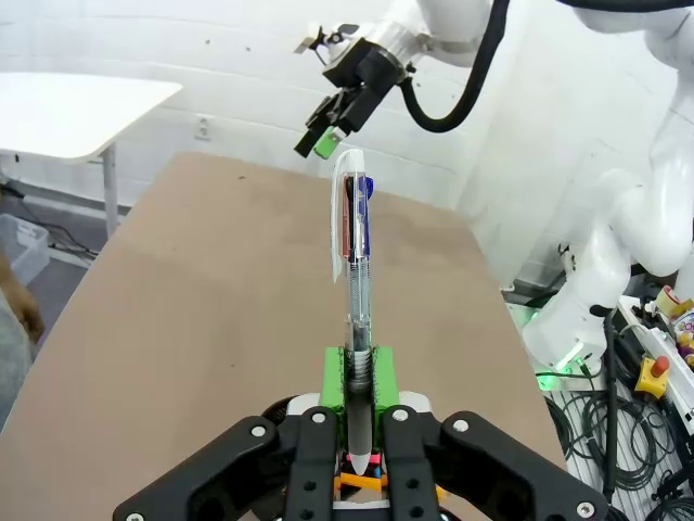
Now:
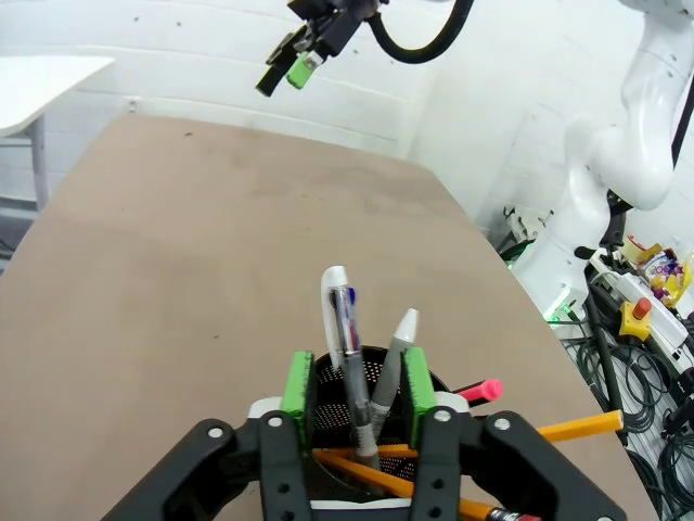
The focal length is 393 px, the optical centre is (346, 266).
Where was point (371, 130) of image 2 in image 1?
[431, 161]
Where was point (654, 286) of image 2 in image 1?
[680, 342]
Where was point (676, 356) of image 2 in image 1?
[688, 417]
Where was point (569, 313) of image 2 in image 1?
[582, 366]
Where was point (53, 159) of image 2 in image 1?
[126, 165]
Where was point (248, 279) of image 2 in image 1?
[269, 321]
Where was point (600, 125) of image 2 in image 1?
[627, 185]
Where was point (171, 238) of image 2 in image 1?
[212, 279]
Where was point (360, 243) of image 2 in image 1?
[373, 294]
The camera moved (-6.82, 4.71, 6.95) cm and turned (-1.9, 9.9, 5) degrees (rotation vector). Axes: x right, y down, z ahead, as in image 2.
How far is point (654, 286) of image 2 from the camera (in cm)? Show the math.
In image 1: (680, 342)
Lens distortion: too large to triangulate
Estimated depth: about 77.7 cm
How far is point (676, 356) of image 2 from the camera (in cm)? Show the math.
In image 1: (688, 417)
Lens distortion: too large to triangulate
Estimated depth: about 62.9 cm
